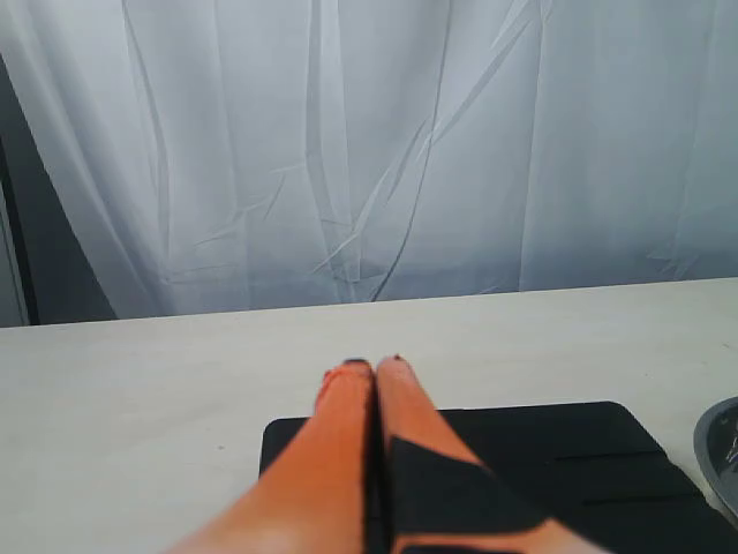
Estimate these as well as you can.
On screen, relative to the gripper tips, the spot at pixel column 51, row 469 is lower.
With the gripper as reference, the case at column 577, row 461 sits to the right.
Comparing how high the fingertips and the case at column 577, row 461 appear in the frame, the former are higher.
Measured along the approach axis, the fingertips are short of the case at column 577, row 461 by 214 millimeters.
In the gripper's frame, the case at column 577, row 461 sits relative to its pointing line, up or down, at 198 millimeters down.
